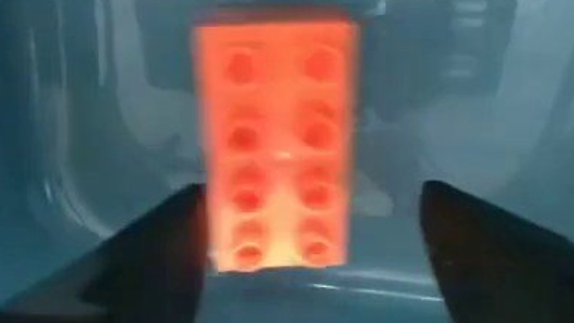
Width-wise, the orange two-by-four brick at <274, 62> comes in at 1.2 in.
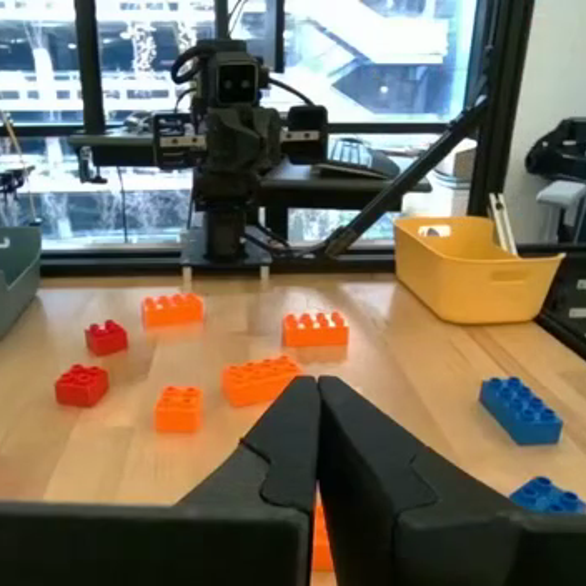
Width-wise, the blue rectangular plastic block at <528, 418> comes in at 1.4 in.
